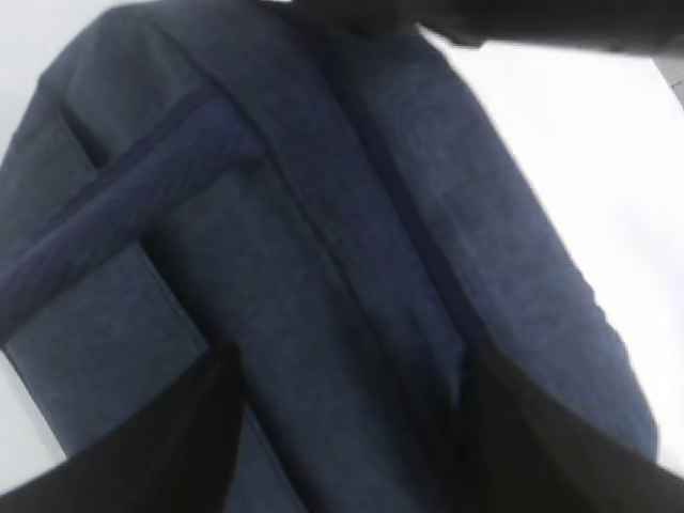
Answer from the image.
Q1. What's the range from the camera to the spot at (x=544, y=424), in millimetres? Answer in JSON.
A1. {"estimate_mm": 83}

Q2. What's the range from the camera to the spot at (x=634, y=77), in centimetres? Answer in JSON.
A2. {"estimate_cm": 60.2}

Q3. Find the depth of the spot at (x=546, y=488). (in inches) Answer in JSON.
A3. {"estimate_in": 2.9}

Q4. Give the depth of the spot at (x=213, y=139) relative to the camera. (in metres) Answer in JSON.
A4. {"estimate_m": 0.115}

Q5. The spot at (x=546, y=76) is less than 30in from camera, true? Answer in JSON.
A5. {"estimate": true}

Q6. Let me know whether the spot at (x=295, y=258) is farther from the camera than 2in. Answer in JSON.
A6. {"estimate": true}

